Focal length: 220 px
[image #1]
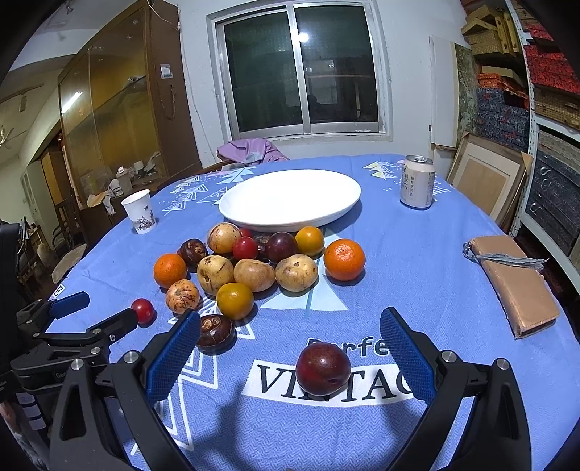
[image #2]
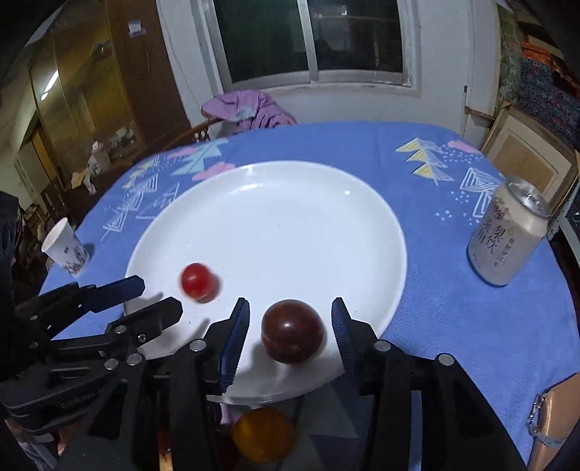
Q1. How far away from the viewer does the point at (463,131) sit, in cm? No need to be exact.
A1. Roughly 89 centimeters.

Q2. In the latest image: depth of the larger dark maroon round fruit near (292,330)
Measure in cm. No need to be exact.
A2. Roughly 12 centimeters.

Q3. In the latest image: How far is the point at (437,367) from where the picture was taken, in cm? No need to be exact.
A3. Roughly 6 centimeters.

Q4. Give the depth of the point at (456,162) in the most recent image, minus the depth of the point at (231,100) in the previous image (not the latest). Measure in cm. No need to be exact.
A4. -108 centimeters.

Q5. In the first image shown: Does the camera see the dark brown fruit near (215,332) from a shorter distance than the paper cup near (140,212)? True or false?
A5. True.

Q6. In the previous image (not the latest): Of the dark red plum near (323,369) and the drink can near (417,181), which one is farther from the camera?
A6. The drink can.

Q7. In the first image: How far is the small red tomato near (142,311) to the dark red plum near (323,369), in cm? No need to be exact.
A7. Roughly 21 centimeters.

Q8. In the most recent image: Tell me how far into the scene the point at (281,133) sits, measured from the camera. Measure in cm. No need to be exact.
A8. Roughly 40 centimeters.

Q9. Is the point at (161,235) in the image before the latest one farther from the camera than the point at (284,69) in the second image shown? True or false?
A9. False.

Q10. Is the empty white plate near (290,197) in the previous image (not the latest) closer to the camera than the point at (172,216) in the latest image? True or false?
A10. False.

